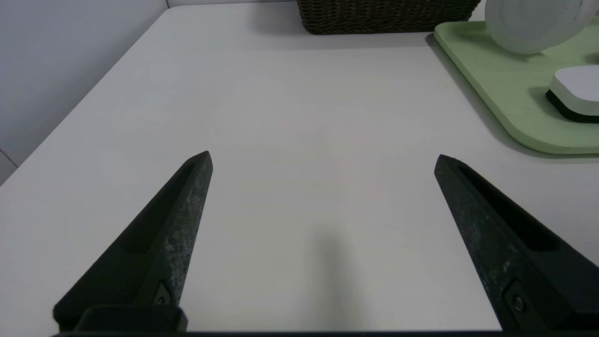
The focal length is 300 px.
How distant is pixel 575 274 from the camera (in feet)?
0.221

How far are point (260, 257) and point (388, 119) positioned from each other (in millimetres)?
180

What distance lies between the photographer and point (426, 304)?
0.166 meters

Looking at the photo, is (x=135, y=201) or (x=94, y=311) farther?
(x=135, y=201)

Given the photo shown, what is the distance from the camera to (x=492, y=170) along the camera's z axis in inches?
9.31

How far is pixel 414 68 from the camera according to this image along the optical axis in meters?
0.359

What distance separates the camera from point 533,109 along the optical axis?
287mm

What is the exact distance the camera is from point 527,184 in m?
0.224

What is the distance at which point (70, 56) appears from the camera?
345 millimetres

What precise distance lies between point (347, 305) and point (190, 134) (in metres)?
0.205

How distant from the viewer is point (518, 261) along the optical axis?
0.075 metres

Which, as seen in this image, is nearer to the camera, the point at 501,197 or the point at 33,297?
the point at 501,197

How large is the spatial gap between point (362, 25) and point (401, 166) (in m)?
0.271

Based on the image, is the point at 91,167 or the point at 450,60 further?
the point at 450,60

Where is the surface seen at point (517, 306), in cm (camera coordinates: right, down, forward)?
(5.6, 3.5, 7.6)

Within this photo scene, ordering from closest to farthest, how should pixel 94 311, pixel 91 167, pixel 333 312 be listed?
pixel 94 311 < pixel 333 312 < pixel 91 167

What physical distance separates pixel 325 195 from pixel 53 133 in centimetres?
27.3

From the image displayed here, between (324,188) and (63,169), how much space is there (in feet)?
0.733

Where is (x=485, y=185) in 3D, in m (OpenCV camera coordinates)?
(0.061, 0.005, 0.098)

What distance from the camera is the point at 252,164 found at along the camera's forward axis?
0.827 ft

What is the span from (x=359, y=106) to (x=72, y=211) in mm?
263

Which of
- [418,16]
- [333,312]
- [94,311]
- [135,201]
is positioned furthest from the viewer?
[418,16]

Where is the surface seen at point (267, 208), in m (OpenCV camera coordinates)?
(-0.022, 0.027, 0.219)
